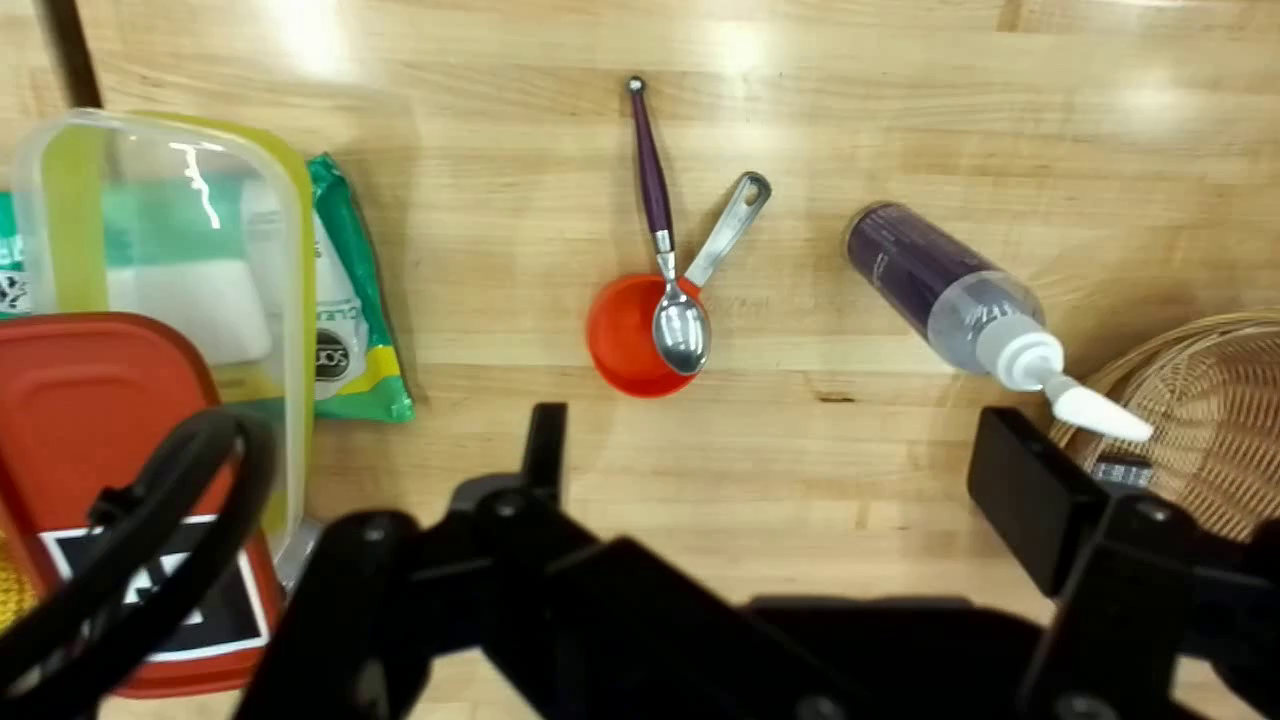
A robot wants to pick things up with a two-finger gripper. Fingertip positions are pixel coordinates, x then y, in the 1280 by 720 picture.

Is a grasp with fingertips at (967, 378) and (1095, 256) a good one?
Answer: No

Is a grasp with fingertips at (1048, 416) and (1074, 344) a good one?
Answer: Yes

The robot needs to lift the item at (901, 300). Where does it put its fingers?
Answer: [[1034, 423], [1062, 335]]

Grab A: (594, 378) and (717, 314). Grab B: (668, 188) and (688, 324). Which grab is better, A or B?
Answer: A

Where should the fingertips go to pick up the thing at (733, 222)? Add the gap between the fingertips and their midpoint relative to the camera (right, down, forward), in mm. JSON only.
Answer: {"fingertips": [[613, 231], [741, 286]], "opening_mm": 85, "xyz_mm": [23, -60, 437]}

